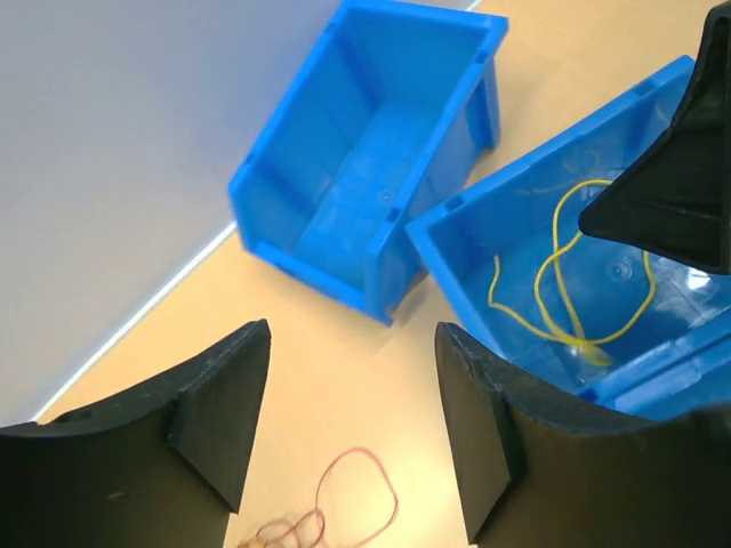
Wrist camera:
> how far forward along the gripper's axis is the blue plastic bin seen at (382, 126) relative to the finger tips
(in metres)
0.335
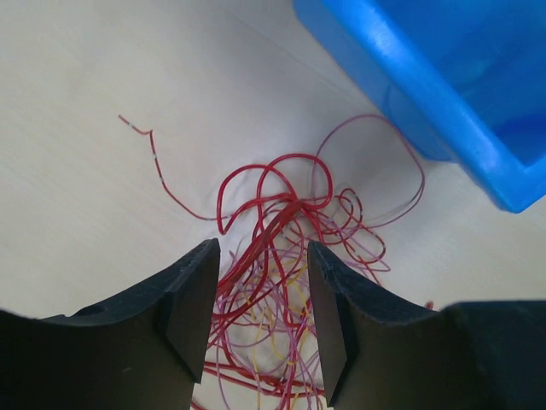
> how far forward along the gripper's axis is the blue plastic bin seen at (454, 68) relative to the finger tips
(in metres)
0.110
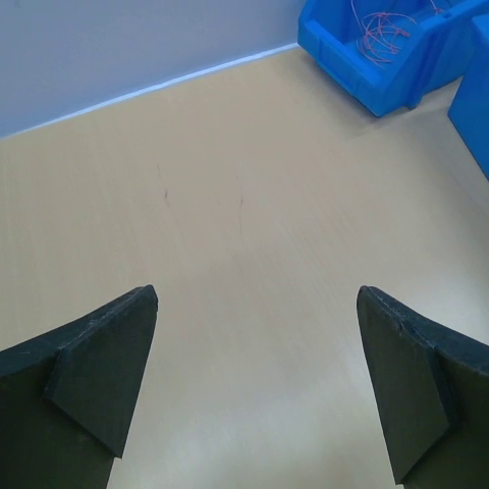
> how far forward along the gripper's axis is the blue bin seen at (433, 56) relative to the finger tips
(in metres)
0.324
